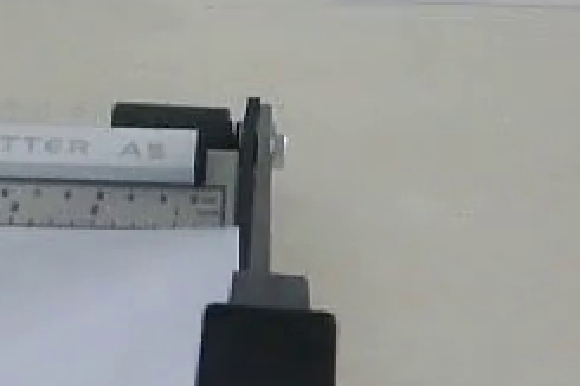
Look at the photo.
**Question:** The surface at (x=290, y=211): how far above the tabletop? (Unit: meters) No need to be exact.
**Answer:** 0.00m

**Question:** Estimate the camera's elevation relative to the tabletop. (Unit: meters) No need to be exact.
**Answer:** 0.30m

